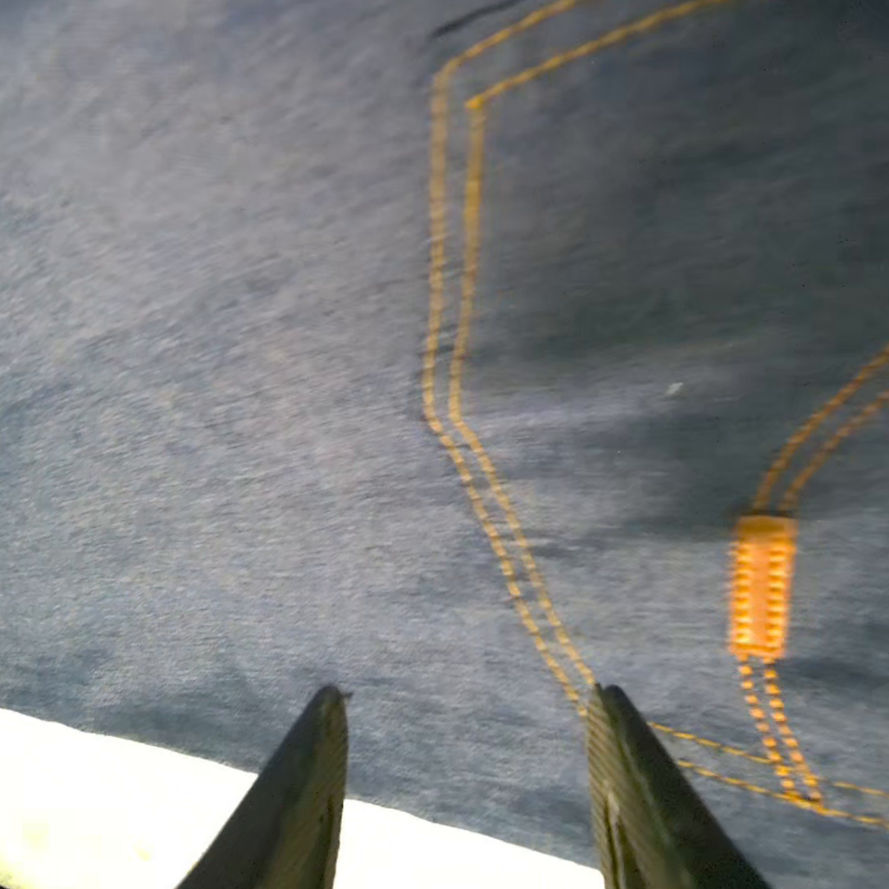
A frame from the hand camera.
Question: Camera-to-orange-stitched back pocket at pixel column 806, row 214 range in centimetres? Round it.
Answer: 10 centimetres

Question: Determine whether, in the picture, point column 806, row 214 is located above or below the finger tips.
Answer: above

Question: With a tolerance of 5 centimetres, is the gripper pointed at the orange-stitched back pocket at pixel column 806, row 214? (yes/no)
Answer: no

